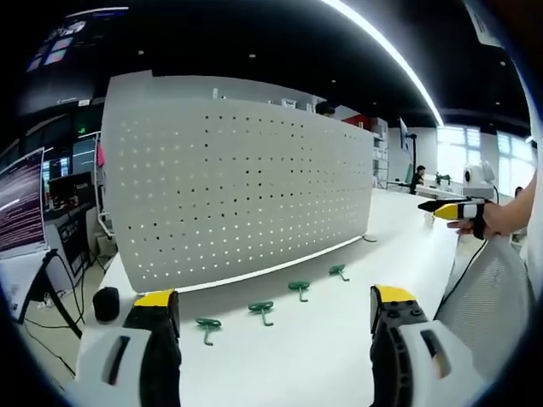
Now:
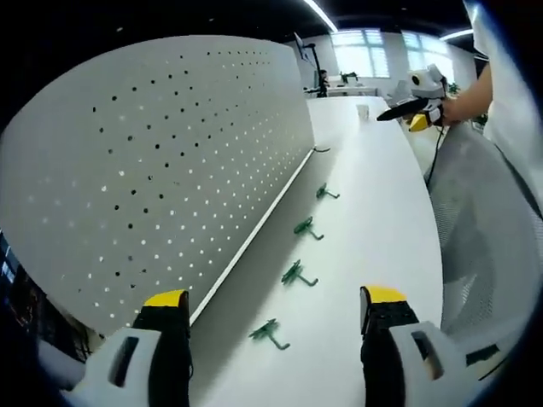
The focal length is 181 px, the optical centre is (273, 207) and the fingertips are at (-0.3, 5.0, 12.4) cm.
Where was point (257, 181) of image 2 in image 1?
[296, 233]
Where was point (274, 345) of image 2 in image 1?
[203, 338]
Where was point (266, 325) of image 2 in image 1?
[213, 324]
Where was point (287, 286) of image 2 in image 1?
[250, 314]
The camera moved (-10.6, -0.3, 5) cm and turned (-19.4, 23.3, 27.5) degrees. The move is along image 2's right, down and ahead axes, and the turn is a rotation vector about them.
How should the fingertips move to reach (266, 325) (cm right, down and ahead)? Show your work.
In image 1: (213, 324)
Lens distortion: large, but it has little effect on this depth
Without the rotation = (213, 324) rotated by (19.4, -23.3, -27.5) degrees = (189, 293)
Shift in x = 189 - 266 = -77 px
Pixels from centre = 189 - 273 = -84 px
Depth = (focal length * move right - pixels from centre * move ahead) / shift = (181 * (-10.6) - (-84) * 5) / (-77) = (-1918.6 - (-420)) / (-77) = -1498.6 / (-77) = 19.5 cm
Right of the camera: about -0.8 cm
Down from the camera: about 15.1 cm
From the fingertips = (right, down, depth) - fingertips = (-0.8, 15.1, 19.5) - (-0.3, 5.0, 12.4) = (-0.5, 10.1, 7.1) cm
Would the fingertips close on that exact spot? no
